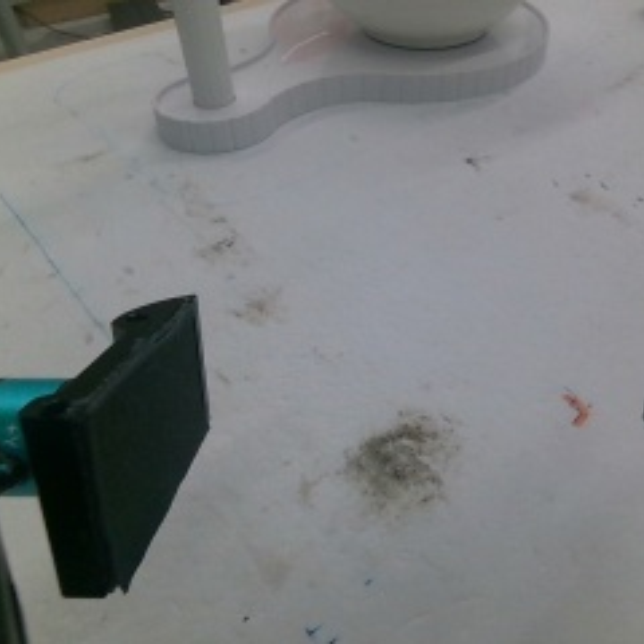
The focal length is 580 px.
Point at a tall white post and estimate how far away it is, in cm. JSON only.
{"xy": [202, 33], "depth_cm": 25.3}
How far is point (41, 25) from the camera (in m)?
2.05
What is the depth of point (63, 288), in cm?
20.6
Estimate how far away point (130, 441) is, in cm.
7.6
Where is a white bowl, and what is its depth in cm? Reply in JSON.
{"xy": [411, 30], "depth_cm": 30.3}
